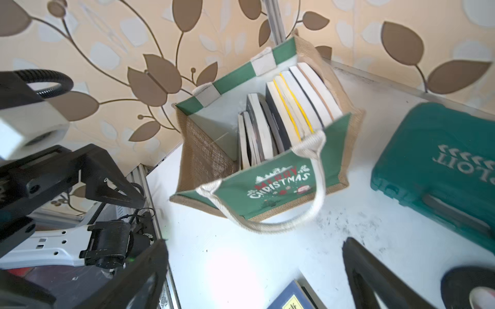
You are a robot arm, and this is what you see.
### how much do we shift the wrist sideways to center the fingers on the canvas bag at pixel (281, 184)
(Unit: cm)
right: 5

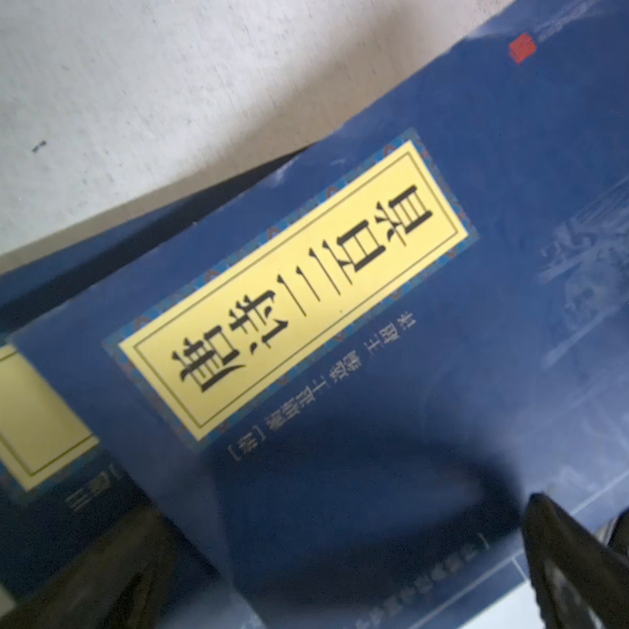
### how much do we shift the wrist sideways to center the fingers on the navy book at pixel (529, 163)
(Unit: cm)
right: 5

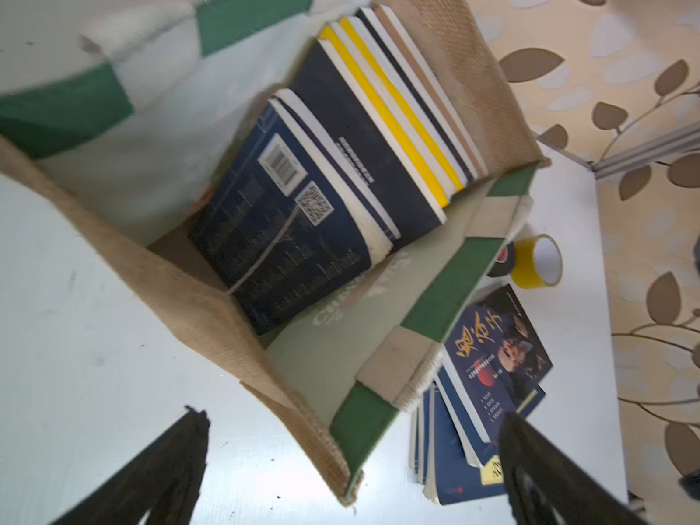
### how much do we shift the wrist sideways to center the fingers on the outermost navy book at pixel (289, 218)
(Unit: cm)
left: 5

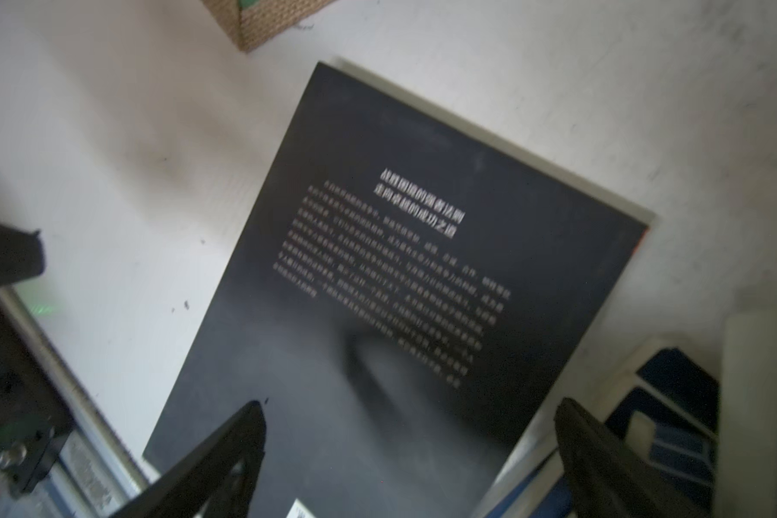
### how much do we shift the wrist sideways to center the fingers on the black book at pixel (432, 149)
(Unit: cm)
right: 1

